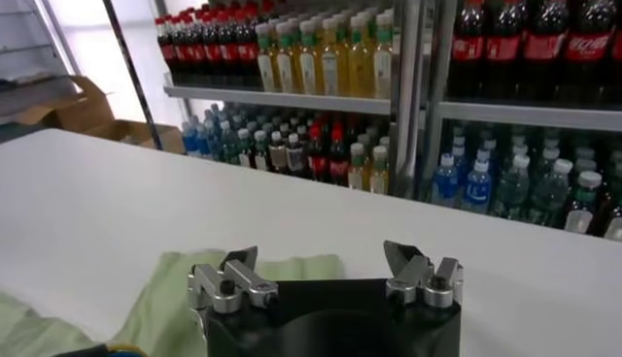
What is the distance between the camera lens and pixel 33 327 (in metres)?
0.253

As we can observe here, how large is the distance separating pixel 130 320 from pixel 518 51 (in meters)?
0.810

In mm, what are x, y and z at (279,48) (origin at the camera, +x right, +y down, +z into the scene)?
(-102, -387, 934)

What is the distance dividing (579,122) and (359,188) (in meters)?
0.551

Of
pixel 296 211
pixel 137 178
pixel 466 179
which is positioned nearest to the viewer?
pixel 296 211

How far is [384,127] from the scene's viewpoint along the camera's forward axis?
1051mm

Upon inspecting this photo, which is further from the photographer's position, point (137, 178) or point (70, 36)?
point (70, 36)

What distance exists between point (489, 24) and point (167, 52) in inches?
39.48

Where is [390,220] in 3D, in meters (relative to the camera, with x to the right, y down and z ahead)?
(0.074, 0.038, 0.317)

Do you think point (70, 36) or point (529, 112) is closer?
point (529, 112)

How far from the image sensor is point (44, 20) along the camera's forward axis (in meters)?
2.394

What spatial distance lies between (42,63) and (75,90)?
11.29 inches

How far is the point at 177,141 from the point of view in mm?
2212

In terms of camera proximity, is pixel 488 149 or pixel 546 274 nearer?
pixel 546 274

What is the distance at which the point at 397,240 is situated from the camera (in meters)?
0.294

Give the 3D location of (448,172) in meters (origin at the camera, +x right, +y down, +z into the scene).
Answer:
(0.346, -0.026, 0.830)

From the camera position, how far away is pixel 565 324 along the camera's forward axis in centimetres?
21.2

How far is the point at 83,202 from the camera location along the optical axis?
41.0 centimetres

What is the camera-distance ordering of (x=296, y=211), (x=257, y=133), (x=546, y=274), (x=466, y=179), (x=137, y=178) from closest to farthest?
(x=546, y=274)
(x=296, y=211)
(x=137, y=178)
(x=466, y=179)
(x=257, y=133)

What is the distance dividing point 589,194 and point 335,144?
0.621m

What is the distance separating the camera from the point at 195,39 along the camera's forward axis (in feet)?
3.409

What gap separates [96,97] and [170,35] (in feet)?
5.771

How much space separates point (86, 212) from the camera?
38.9 cm
